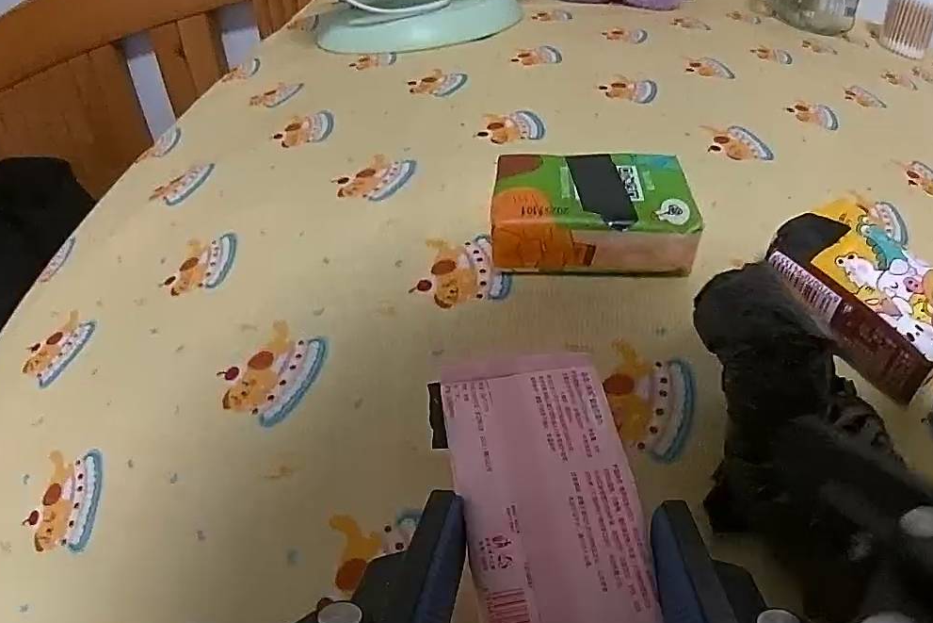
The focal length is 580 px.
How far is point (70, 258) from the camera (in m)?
0.22
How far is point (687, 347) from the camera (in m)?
0.18
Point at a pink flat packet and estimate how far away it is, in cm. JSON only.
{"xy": [557, 503], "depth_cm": 12.2}
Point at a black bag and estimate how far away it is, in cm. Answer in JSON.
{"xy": [764, 362], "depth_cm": 12.5}
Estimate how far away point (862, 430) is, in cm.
12.2
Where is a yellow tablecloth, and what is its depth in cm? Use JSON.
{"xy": [218, 437], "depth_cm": 15.8}
